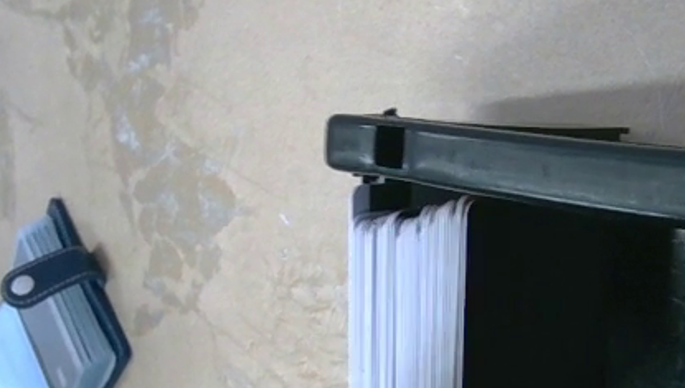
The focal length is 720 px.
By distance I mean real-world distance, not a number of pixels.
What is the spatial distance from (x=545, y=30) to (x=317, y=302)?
12.9cm

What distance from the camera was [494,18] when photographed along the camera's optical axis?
19.9 centimetres

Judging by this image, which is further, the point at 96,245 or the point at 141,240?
the point at 96,245

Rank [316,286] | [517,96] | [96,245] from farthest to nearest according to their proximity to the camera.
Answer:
[96,245], [316,286], [517,96]

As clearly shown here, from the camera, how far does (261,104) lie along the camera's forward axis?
0.280 m

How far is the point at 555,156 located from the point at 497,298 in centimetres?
4.0

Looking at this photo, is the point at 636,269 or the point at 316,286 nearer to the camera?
the point at 636,269

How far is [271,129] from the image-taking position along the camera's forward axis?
27.7 cm

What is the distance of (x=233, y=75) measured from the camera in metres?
0.292

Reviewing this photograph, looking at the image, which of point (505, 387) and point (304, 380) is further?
point (304, 380)

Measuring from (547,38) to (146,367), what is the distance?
0.267m

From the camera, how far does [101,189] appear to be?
0.384 metres

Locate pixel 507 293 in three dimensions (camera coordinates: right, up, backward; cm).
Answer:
(3.4, -2.0, -14.1)

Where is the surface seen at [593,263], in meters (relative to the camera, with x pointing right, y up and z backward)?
(0.059, -0.016, -0.162)

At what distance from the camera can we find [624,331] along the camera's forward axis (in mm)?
169

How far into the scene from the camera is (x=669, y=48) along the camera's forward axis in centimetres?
16.2

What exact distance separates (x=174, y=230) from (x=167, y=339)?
5.4cm

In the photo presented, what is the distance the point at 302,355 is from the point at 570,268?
143 millimetres

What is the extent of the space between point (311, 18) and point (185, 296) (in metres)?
0.143

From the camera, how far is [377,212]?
15.4 cm

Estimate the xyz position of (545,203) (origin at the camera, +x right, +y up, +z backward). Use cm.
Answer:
(3.3, -0.1, -11.2)

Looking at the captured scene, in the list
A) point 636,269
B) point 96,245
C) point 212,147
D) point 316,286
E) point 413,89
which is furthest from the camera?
point 96,245

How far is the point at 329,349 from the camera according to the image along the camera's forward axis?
0.857 feet
